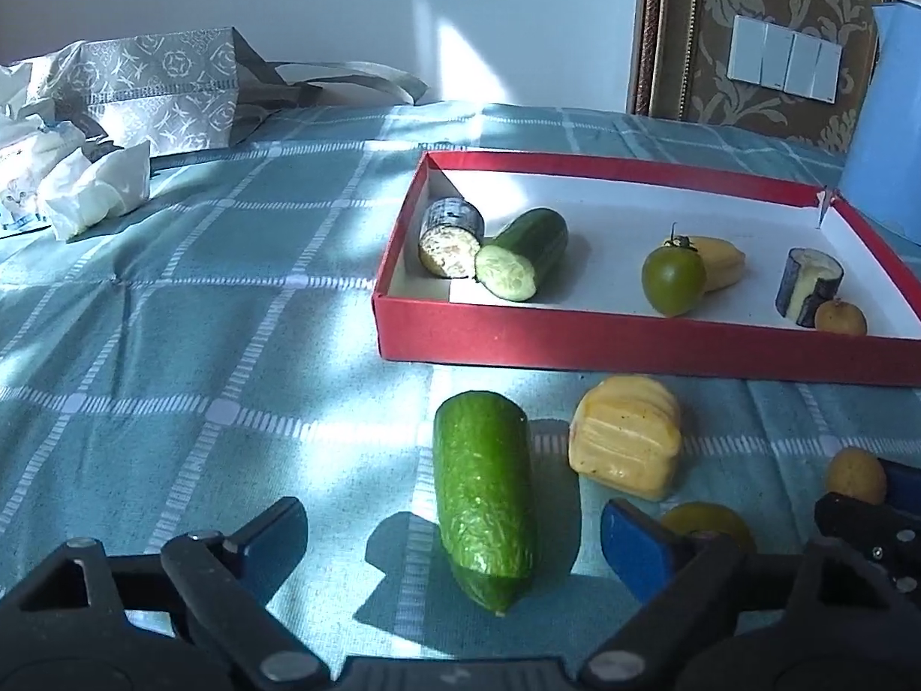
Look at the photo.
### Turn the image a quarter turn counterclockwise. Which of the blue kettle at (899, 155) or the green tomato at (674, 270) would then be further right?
the green tomato

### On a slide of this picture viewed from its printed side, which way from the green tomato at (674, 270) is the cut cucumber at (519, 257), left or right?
left

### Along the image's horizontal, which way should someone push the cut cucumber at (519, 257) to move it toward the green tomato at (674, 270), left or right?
right

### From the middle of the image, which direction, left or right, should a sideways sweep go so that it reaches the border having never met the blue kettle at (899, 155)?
left

